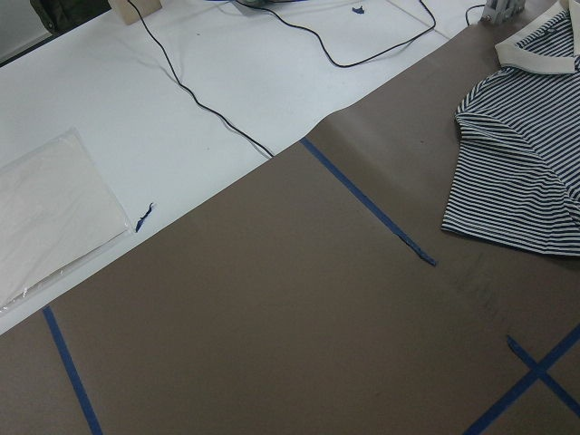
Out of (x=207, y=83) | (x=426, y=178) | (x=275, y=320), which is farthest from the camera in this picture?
(x=207, y=83)

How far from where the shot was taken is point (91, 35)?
3.159ft

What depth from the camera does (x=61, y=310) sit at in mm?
524

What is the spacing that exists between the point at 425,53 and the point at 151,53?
0.57 meters

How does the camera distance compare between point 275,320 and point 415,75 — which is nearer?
point 275,320

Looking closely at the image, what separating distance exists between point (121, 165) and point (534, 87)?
2.228 feet

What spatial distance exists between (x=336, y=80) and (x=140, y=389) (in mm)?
620

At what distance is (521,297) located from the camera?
462mm

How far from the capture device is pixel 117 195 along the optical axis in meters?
0.73

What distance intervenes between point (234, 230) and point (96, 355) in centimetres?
21.8

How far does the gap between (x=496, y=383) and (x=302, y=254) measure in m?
0.25

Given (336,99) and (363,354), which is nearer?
(363,354)

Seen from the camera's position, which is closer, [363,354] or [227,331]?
[363,354]

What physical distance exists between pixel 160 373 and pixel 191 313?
7.4 centimetres

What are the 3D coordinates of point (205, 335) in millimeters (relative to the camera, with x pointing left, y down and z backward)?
(98, 134, -486)

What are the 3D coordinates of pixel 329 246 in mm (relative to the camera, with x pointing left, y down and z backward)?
(-48, 32, -521)

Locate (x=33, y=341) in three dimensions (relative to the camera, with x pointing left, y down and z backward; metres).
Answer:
(0.311, 0.147, -0.509)

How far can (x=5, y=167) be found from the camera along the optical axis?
0.79 metres

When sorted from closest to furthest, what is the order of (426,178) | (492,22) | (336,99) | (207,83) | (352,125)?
(426,178) < (352,125) < (492,22) < (336,99) < (207,83)

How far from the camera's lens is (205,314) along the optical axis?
49.8 centimetres

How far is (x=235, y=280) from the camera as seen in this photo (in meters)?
0.52

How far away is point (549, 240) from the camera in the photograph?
0.49 metres

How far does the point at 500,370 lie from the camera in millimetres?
429
